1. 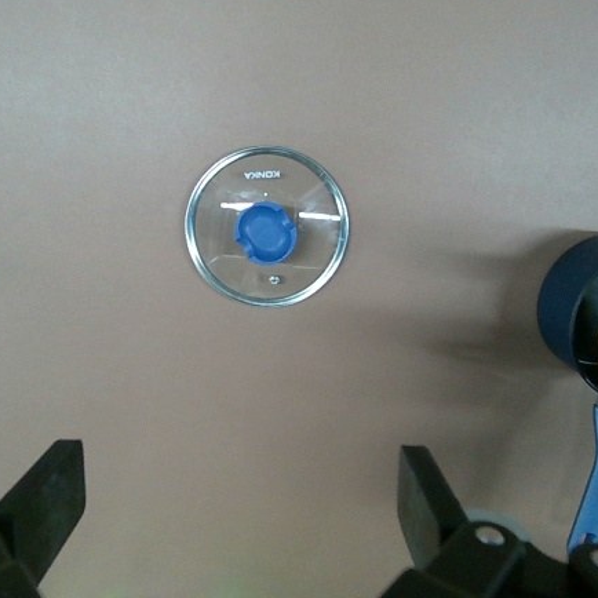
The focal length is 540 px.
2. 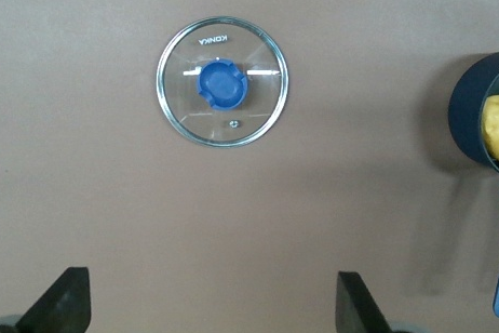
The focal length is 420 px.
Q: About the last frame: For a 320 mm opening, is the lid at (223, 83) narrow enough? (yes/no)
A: yes
